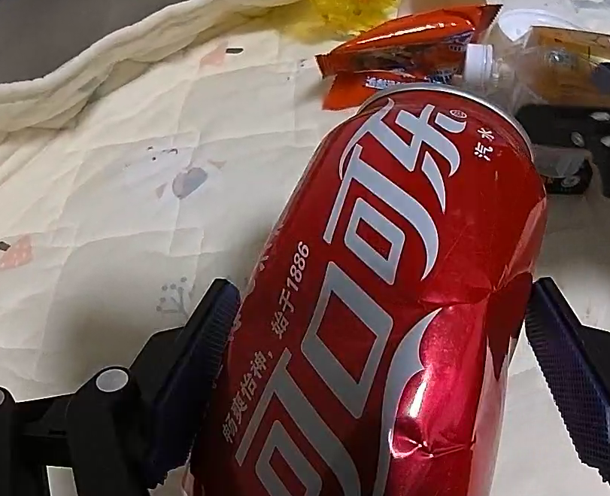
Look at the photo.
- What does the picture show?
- A dented drink can with Chinese writing sits between black gripper fingers above a patterned quilted cloth, with some small packets and a clear container behind it.
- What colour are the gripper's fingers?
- The gripper's fingers are black.
- Judge whether pixel (x=371, y=263) lies more than 5.3cm away from the camera. Reply YES or NO.
- YES
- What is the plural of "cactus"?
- The plural of "cactus" is "cacti" or "cactuses".
- Work out how far the dented red cola can @ (x=380, y=356) is from the camera's viewpoint. [centimetres] Tell me briefly.
- 8.2cm from the camera.
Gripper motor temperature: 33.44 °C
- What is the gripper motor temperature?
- The gripper motor temperature is 33.44 °C.
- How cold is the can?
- I can't tell the can's temperature from a photo.
- Which is closer to the camera if you compare the cream quilt @ (x=80, y=160) and pixel (x=104, y=41)? Tell me briefly.
- Going with pixel (x=104, y=41).
